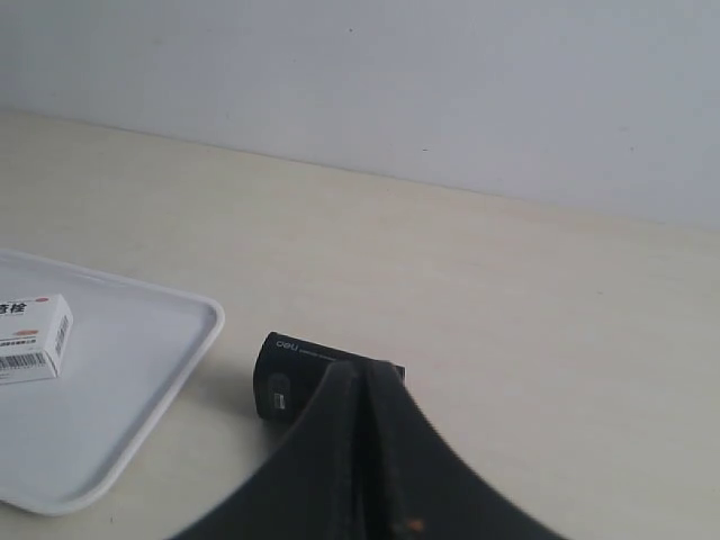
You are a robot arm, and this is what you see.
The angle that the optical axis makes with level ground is 40°.
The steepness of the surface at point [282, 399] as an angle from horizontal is 90°.
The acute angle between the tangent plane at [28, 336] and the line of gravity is 88°.
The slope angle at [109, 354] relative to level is 1°.
